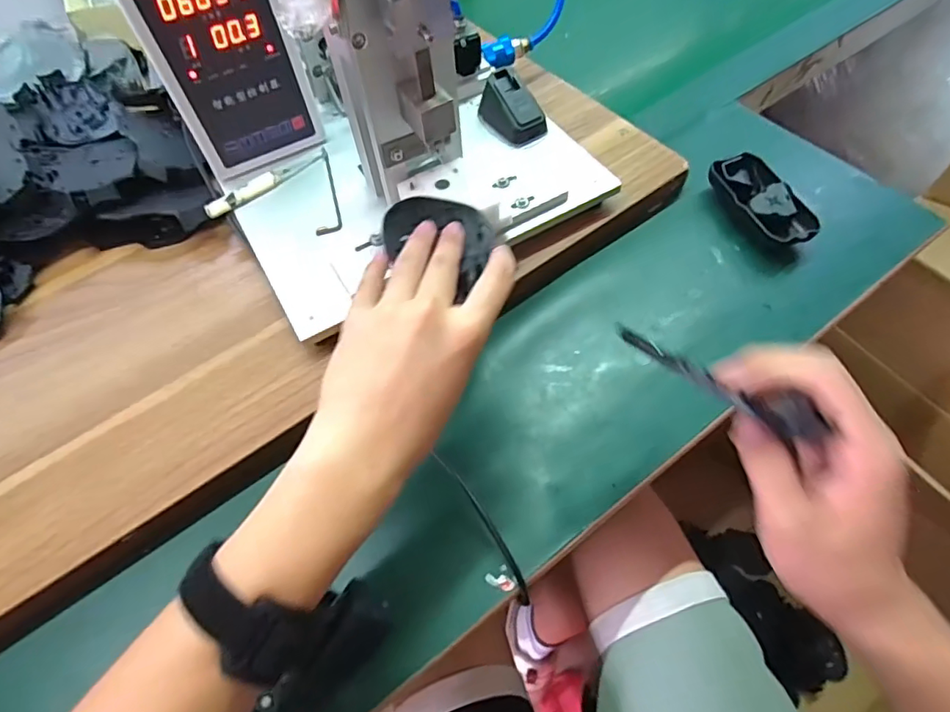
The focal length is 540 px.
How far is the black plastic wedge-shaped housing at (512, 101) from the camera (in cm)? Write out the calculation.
Edge pixels: (490, 74), (539, 138)
Actual size ≈ 7.6 cm
Size in the image = √((539 − 490)² + (138 − 74)²) = 81 px
Distance = focal length × actual size ÷ size in the image = 540 × 7.6 ÷ 81 = 50.7 cm
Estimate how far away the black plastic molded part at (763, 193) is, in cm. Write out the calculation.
Edge pixels: (719, 159), (807, 242)
Actual size ≈ 11.1 cm
Size in the image = √((807 − 719)² + (242 − 159)²) = 121 px
Distance = focal length × actual size ÷ size in the image = 540 × 11.1 ÷ 121 = 49.5 cm
